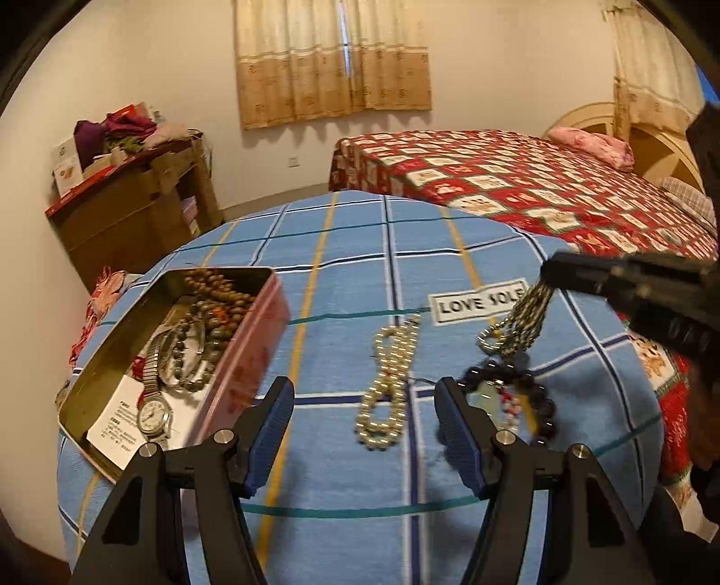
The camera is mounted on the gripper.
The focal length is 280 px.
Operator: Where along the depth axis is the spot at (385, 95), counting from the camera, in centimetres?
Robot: 166.0 centimetres.
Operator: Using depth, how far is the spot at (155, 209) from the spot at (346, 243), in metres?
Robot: 1.039 metres.
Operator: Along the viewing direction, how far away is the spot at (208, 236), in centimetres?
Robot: 37.3 centimetres.
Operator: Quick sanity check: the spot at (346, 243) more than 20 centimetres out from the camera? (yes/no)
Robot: Yes.
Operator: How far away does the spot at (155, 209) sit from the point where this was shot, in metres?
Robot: 0.839 metres.
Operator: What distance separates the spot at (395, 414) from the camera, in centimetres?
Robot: 16.0 centimetres.
